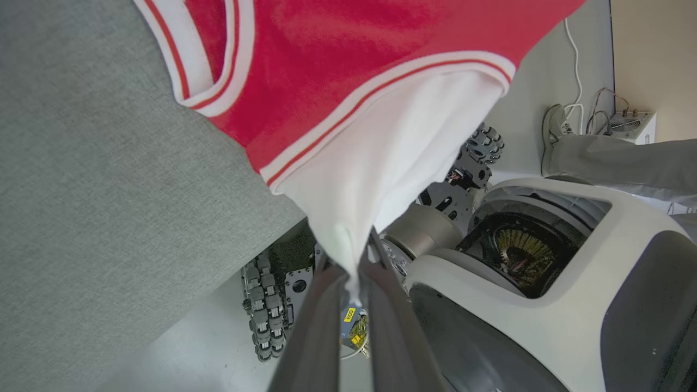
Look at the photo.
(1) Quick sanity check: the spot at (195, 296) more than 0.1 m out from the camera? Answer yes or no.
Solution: yes
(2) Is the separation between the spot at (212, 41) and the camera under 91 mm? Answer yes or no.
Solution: no
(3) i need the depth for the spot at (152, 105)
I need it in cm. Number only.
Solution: 14.5
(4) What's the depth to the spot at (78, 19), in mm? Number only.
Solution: 122
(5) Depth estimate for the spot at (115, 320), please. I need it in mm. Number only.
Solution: 172
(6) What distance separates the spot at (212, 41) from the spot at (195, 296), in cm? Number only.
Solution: 17.2
